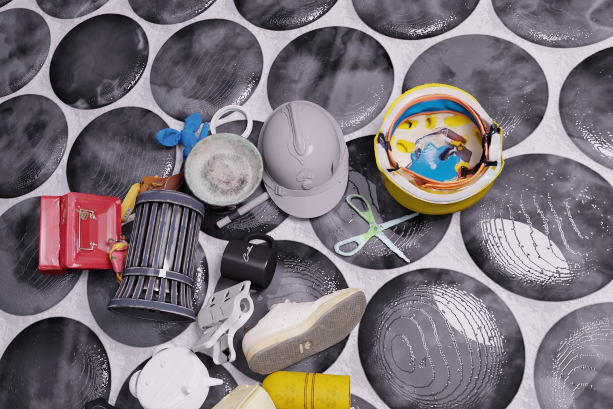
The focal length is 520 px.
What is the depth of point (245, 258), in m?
0.966
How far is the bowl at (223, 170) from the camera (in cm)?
104.3
